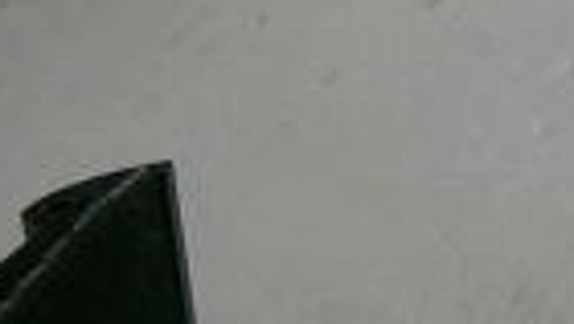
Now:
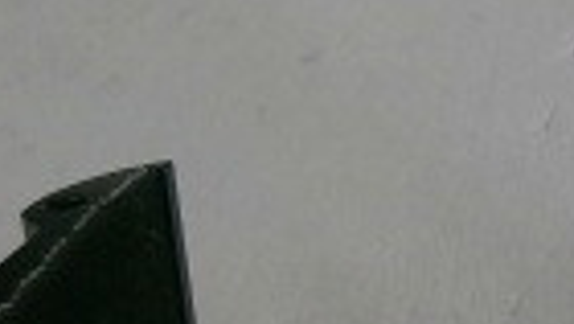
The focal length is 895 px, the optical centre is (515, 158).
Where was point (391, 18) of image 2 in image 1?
[403, 42]
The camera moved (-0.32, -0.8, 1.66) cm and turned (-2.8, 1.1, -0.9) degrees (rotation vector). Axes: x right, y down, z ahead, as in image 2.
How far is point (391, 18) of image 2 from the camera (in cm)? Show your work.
Match in image 1: (403, 42)
Lens distortion: small
Corrected for the turn = (403, 42) rotated by (2.8, -1.1, 0.9) degrees = (387, -5)
Parallax in y = -5 - 18 = -23 px
Pixels from centre = -5 - 158 = -163 px
Depth = (focal length * move down - pixels from centre * move ahead) / parallax = (895 * (-0.8) - (-163) * 1.66) / (-23) = (-716 - (-270.58)) / (-23) = -445.42 / (-23) = 19.4 cm
